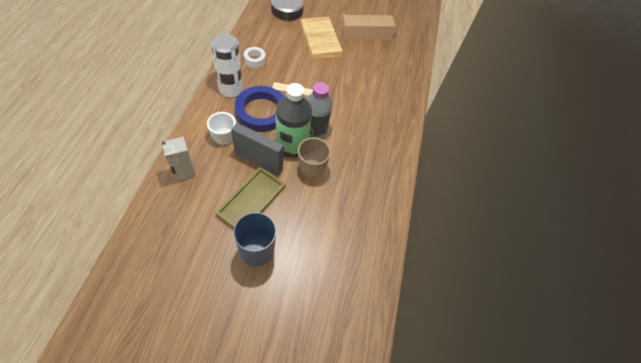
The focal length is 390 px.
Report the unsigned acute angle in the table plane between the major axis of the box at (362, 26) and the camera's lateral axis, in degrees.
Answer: 7
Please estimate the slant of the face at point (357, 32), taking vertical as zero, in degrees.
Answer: 0
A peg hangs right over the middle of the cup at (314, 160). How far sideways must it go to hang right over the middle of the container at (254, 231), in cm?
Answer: 20.0
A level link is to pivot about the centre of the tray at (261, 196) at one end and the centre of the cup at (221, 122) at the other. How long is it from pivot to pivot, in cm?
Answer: 16.5
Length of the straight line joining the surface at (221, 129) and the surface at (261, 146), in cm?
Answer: 14.5
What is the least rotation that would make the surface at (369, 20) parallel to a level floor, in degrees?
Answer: 0
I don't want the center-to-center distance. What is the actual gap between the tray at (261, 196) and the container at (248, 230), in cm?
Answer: 0.9
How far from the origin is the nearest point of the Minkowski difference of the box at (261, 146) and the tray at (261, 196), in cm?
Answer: 0.6
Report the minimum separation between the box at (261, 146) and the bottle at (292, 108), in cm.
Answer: 2.8
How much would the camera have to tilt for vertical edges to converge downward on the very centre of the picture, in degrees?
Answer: 31
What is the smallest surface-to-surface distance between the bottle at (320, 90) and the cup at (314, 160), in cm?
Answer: 4.3
